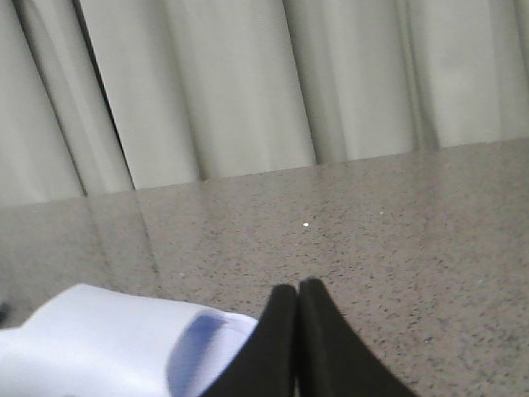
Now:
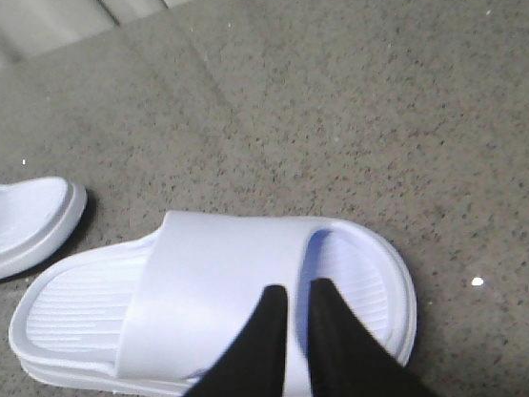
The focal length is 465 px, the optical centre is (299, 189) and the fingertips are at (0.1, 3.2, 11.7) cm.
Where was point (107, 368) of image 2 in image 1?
out of view
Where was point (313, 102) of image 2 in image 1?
[238, 254]
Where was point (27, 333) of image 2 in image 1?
out of view
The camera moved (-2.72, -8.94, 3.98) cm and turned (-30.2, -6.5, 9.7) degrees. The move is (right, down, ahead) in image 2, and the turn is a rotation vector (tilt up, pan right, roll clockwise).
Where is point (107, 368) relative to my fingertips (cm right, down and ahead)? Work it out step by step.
Same point in image 1: out of view, so can't triangulate
Estimated depth ≈ 23.3 cm
Right of the camera = (x − centre x) × depth / focal length = (107 − 299) × 23.3 / 465 = -9.6 cm
Down from the camera = (y − centre y) × depth / focal length = (368 − 189) × 23.3 / 465 = 9.0 cm
From the fingertips = (right, down, depth) − fingertips = (-9.6, 9.0, 23.3) − (0.1, 3.2, 11.7) = (-9.7, 5.8, 11.6) cm
Would the fingertips close on that exact spot? no
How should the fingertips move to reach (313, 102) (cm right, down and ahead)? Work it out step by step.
Same point in image 1: (238, 254)
Lens distortion: small
Without the rotation = (238, 254) rotated by (30.2, 6.5, -9.7) degrees = (280, 6)
Shift in y = 6 − 102 = -96 px
Pixels from centre = 6 − 189 = -183 px
Depth = (focal length × move down − pixels from centre × move ahead) / shift = (465 × (-8.94) − (-183) × 3.98) / (-96) = (-4157.1 − (-728.34)) / (-96) = -3428.76 / (-96) = 35.7 cm
Right of the camera = (x − centre x) × depth / focal length = (313 − 299) × 35.7 / 465 = 1.1 cm
Down from the camera = (y − centre y) × depth / focal length = (102 − 189) × 35.7 / 465 = -6.7 cm
From the fingertips = (right, down, depth) − fingertips = (1.1, -6.7, 35.7) − (0.1, 3.2, 11.7) = (1.0, -9.9, 24.0) cm
Would the fingertips close on that exact spot? no
